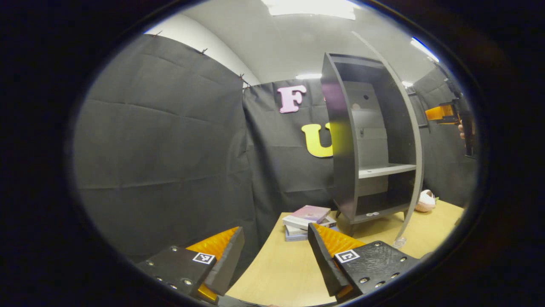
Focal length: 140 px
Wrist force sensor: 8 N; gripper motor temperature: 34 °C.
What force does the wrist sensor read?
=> The wrist force sensor reads 8 N.
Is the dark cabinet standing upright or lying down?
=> Standing upright.
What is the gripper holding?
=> Nothing.
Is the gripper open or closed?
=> The gripper is open.
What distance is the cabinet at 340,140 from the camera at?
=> 55.5cm
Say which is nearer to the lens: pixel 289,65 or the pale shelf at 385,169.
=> The pale shelf at 385,169
